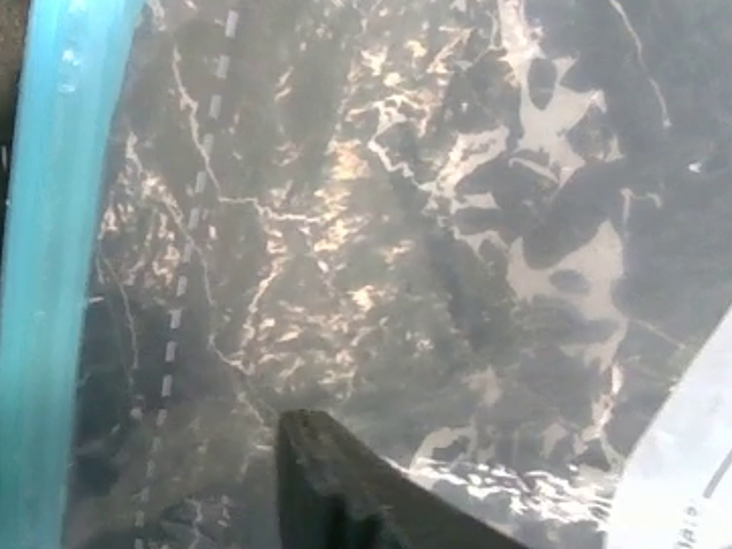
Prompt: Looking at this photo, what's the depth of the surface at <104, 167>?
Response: The depth is 161 mm.

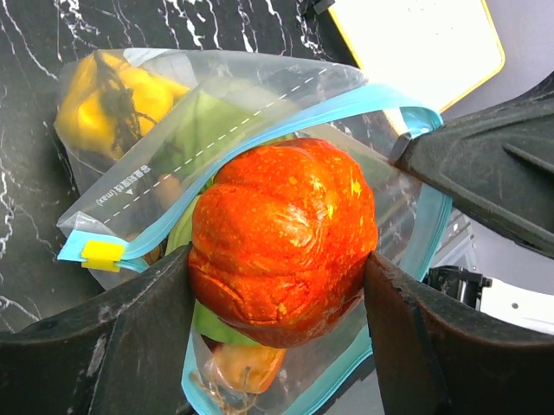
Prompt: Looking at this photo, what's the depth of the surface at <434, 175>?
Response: The depth is 124 mm.

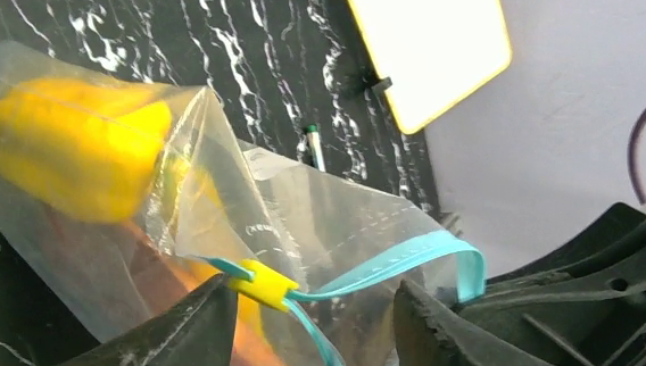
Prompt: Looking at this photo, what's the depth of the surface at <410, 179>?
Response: The depth is 753 mm.

